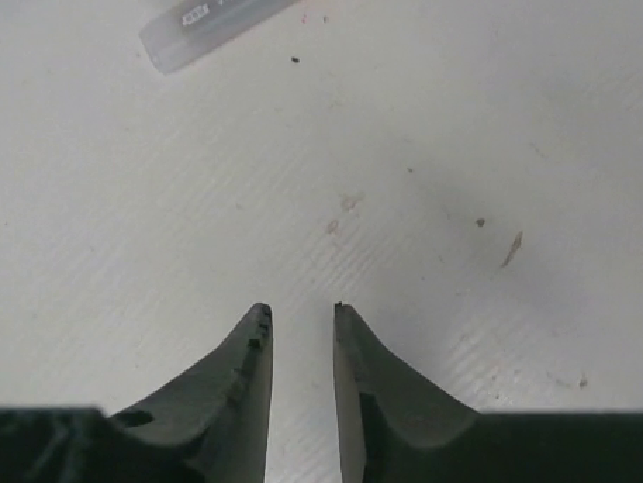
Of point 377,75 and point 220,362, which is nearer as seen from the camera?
point 220,362

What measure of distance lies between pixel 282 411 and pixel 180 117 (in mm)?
137

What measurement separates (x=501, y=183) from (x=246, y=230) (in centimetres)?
10.7

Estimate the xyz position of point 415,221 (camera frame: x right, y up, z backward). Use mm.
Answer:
(38, 8, -225)

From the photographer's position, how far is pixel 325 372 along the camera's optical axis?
0.225 m

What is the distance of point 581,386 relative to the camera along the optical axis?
0.209 m

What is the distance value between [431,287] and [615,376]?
0.249 ft

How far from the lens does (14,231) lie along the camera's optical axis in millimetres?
255

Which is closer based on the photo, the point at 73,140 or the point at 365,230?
the point at 365,230

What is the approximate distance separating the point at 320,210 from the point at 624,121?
0.125 m

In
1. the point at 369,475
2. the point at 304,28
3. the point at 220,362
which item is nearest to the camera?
the point at 369,475

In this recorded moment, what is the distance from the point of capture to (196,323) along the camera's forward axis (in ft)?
0.773

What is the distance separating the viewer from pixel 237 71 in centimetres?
24.4

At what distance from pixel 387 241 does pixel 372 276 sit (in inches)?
0.62

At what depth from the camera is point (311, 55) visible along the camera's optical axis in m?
0.239

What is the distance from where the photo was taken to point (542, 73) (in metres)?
0.223

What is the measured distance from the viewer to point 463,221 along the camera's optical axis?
8.74 inches

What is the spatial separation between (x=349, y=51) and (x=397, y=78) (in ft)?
0.079

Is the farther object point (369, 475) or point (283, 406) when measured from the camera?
point (283, 406)

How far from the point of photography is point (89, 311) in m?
0.244

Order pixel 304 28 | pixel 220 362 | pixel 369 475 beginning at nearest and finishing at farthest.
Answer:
1. pixel 369 475
2. pixel 220 362
3. pixel 304 28

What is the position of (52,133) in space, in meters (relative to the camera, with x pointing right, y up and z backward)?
(-0.128, 0.051, -0.256)

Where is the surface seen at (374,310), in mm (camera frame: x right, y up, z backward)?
(22, -28, -224)
